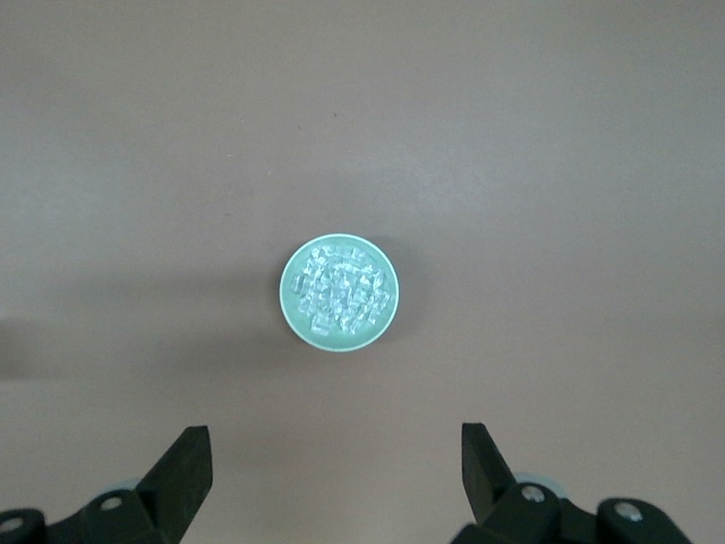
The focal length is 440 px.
### Does the spot at (188, 373) fall at a range of less than 50 in from the camera? Write 1 for yes and 0 for no.
1

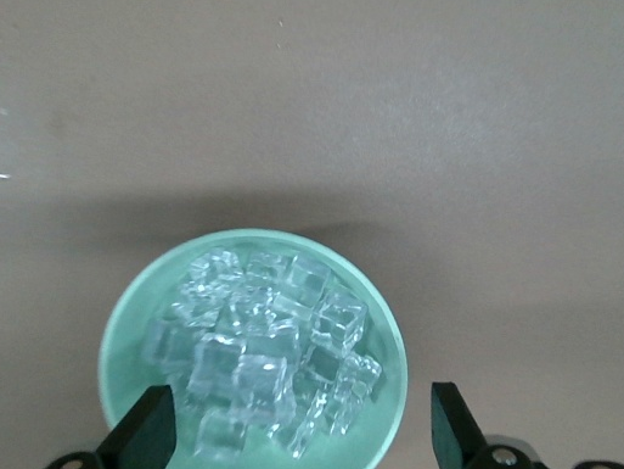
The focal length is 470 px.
### Does the spot at (310, 107) fall at a range of less than 20 in from the camera? Write 1 for yes and 0 for no.
1

